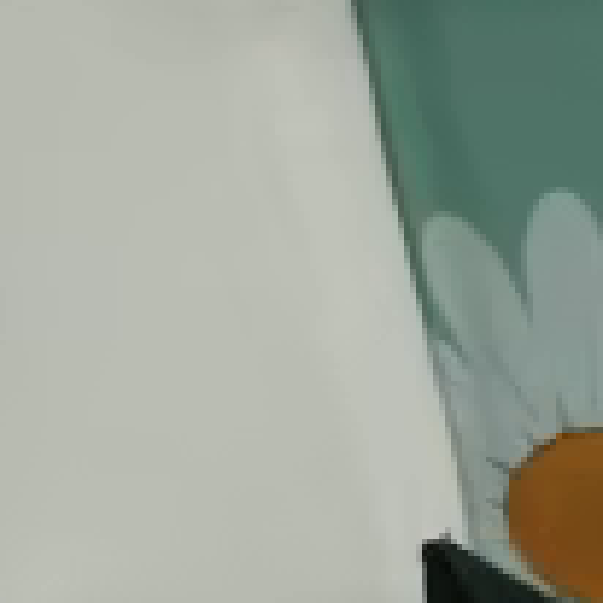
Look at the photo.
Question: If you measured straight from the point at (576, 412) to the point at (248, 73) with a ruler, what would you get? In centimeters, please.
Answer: About 8.2 cm, straight-line.

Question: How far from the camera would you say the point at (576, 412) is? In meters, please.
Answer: It's roughly 0.238 m from the lens.

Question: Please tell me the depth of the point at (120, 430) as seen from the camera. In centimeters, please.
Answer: Looks like 27.8 cm.

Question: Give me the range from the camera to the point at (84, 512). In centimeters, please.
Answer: It's 29.1 cm away.

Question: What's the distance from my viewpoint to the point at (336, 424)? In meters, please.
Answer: Somewhere near 0.257 m.

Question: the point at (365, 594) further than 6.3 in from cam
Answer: yes

